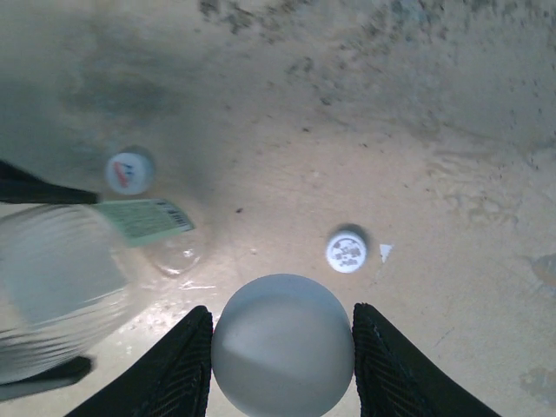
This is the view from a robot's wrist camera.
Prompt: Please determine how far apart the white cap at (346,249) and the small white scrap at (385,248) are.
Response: 3.3 centimeters

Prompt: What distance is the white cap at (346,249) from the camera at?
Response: 24.3 centimeters

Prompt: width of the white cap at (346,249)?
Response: 3.0 centimeters

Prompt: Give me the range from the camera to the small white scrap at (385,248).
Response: 25.3 centimeters

